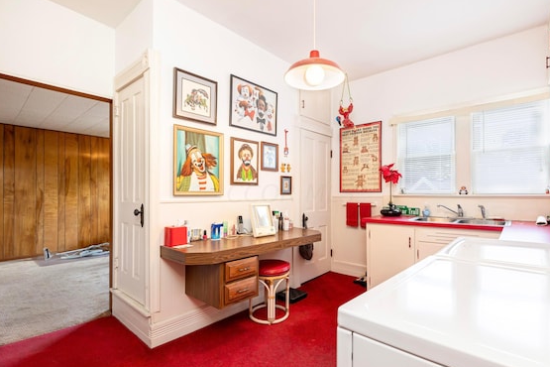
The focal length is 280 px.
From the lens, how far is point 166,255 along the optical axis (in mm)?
2237

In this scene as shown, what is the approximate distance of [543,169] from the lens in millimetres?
2662

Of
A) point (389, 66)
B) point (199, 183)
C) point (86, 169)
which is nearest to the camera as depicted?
point (199, 183)

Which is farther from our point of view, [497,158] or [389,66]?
[389,66]

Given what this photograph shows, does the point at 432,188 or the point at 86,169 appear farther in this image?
the point at 86,169

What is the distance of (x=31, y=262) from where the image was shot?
5.06m

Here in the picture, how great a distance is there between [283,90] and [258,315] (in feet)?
8.43

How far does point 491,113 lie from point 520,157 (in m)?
0.57

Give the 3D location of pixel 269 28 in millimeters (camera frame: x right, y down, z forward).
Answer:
(-51, -1561, 2865)

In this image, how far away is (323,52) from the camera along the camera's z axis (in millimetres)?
3301

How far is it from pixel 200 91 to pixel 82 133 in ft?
16.1

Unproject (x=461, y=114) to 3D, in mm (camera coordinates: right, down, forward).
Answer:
(2185, -803, 3155)

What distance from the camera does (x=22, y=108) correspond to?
4578 millimetres

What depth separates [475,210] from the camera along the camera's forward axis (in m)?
3.02

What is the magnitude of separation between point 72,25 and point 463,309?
136 inches

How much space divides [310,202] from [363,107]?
1.59 meters

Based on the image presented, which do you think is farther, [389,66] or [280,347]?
[389,66]

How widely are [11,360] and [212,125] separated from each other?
7.68 feet

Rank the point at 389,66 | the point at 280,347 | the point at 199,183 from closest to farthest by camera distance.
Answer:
the point at 280,347 → the point at 199,183 → the point at 389,66

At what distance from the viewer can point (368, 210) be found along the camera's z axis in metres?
3.77

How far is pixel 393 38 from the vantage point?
2975 mm

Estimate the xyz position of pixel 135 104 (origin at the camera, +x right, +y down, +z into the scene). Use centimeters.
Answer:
(-122, -69, 253)

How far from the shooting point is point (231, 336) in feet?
7.67
